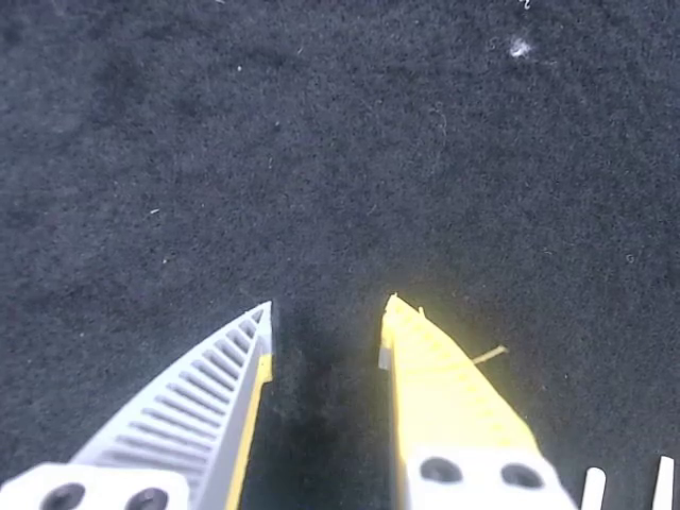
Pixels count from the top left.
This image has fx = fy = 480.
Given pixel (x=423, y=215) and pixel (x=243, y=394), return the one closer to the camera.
Pixel (x=243, y=394)
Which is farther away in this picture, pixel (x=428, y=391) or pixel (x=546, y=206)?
Pixel (x=546, y=206)
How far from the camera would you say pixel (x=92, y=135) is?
13.7 cm
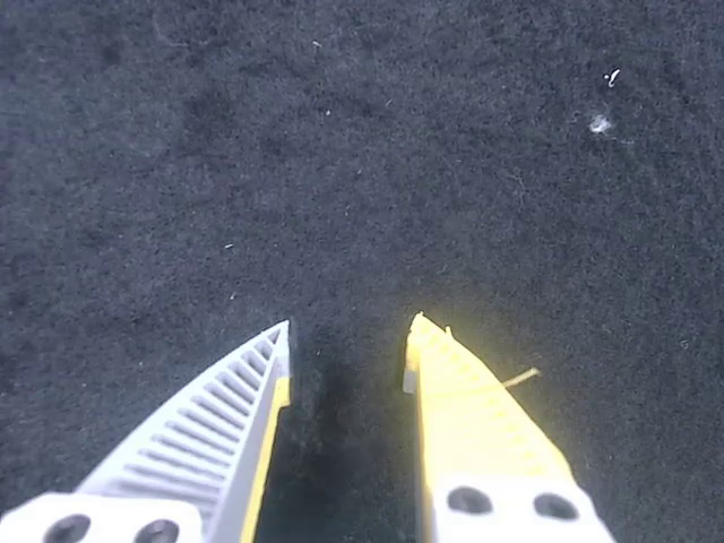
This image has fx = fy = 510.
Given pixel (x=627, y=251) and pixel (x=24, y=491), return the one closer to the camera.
Pixel (x=24, y=491)
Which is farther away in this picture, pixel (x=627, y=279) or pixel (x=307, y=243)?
Pixel (x=627, y=279)
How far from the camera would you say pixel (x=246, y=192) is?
14.9 cm
